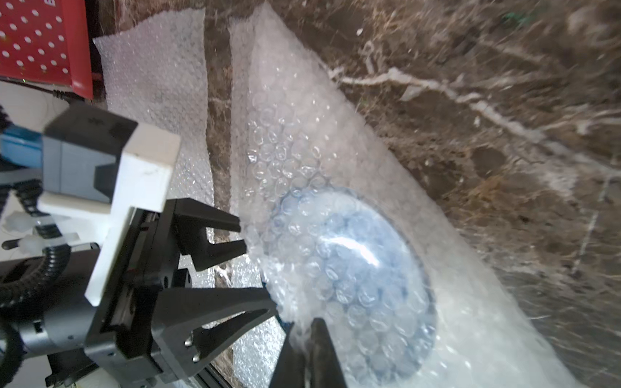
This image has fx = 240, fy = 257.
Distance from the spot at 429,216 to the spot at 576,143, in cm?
7.6 cm
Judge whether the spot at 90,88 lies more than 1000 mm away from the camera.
no
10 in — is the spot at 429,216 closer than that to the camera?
yes
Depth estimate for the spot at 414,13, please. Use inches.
6.0 in
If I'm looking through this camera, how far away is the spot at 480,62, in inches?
5.4 in
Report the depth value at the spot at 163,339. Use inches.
4.9 in
